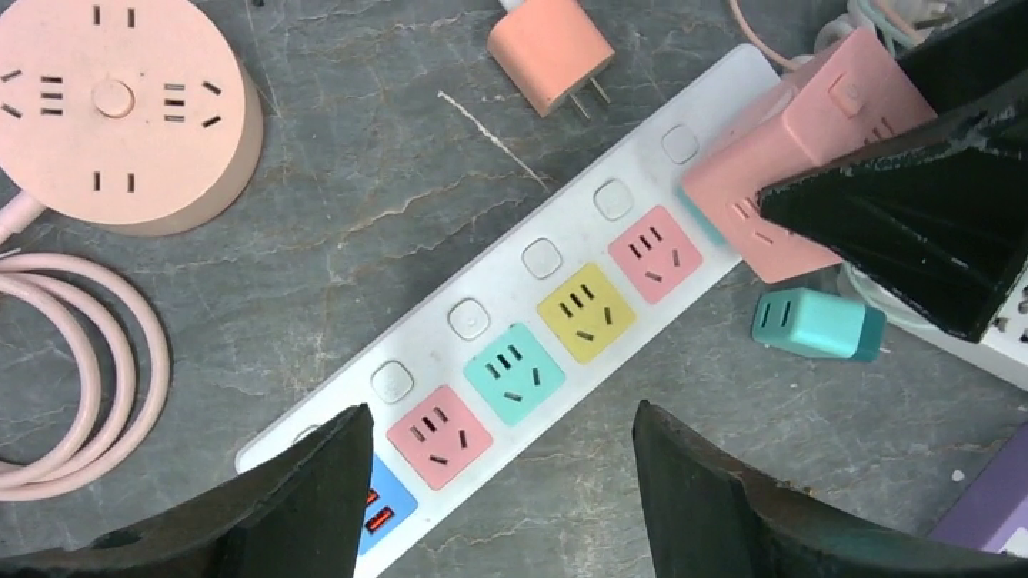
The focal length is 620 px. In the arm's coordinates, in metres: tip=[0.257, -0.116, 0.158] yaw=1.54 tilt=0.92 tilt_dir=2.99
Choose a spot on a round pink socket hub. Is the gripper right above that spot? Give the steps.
Round pink socket hub: at (113, 107)
Spot straight below the gripper: (464, 396)
Gap right in the picture ≈ -0.140 m
Gap up in the picture ≈ 0.116 m
Picture right, in the arm's axes = (cos(yaw), sin(yaw)) = (cos(1.54), sin(1.54)) = (0.031, 1.000)
Picture up, in the arm's axes = (-sin(yaw), cos(yaw)) = (-1.000, 0.031)
Move = gap right × picture right + gap up × picture up = -0.140 × (0.031, 1.000) + 0.116 × (-1.000, 0.031) = (-0.120, -0.136) m
Target = tip + move = (0.257, -0.116) + (-0.120, -0.136) = (0.137, -0.252) m
Length of the move = √((-0.120)² + (-0.136)²) = 0.181 m
Lined up (within 0.02 m)? 0.181 ≥ 0.02, so no
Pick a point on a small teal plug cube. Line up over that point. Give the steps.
Small teal plug cube: at (815, 326)
Spot straight below the gripper: (464, 396)
Gap right in the picture ≈ 0.159 m
Gap up in the picture ≈ 0.031 m
Picture right, in the arm's axes = (cos(yaw), sin(yaw)) = (cos(1.54), sin(1.54)) = (0.031, 1.000)
Picture up, in the arm's axes = (-sin(yaw), cos(yaw)) = (-1.000, 0.031)
Move = gap right × picture right + gap up × picture up = 0.159 × (0.031, 1.000) + 0.031 × (-1.000, 0.031) = (-0.026, 0.160) m
Target = tip + move = (0.257, -0.116) + (-0.026, 0.160) = (0.231, 0.044) m
Length of the move = √((-0.026)² + 0.160²) = 0.162 m
Lined up already (within 0.02 m)? 0.162 ≥ 0.02, so no
